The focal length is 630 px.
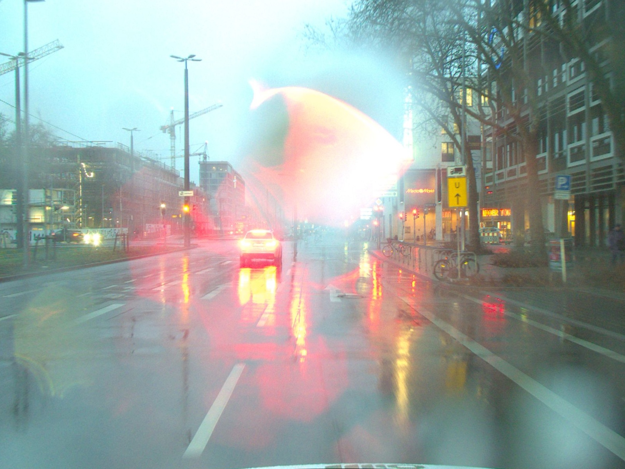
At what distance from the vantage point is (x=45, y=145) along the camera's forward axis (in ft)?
83.0

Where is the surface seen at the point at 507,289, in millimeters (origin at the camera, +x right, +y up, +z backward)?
(5483, -1485, -17537)

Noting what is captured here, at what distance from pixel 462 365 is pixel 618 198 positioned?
671 cm

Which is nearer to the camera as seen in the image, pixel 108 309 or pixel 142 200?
pixel 108 309

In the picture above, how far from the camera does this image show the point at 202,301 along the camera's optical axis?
51.1m

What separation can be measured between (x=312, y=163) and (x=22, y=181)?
1266 inches

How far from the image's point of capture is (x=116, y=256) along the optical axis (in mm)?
32474

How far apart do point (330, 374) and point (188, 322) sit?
1200 centimetres

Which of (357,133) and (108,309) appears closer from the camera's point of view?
(108,309)

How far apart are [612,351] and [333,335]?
43.2 m

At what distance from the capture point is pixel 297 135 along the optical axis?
50835mm

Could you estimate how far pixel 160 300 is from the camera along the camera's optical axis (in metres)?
50.3

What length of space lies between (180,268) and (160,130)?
1047 cm

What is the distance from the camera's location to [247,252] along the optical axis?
95.2 ft

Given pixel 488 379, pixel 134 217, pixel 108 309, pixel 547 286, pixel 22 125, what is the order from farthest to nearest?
pixel 134 217 → pixel 22 125 → pixel 488 379 → pixel 547 286 → pixel 108 309

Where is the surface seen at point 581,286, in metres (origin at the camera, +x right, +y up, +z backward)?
(7.41, -1.37, -17.06)

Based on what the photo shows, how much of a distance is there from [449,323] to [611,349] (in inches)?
437

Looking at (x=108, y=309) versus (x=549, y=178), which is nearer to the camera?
(x=108, y=309)

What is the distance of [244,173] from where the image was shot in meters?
51.2

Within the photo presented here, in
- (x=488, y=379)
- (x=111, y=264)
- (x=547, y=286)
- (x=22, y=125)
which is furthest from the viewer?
(x=111, y=264)

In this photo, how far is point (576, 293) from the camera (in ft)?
56.5

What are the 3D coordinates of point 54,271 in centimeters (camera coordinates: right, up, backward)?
(-854, -117, -2135)

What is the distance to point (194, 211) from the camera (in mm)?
50868
